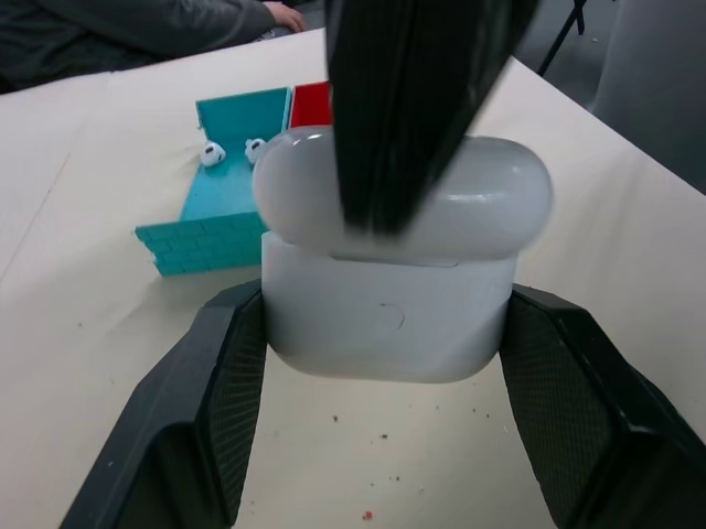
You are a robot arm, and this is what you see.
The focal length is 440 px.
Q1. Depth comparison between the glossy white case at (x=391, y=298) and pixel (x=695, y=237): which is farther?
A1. pixel (x=695, y=237)

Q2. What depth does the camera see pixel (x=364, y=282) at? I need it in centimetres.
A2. 8.2

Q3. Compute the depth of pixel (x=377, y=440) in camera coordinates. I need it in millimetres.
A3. 172

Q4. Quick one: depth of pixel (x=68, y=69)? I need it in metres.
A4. 0.805

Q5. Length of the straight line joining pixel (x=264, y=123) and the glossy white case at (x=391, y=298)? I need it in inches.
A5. 12.3

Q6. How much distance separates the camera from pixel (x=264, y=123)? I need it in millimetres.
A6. 358

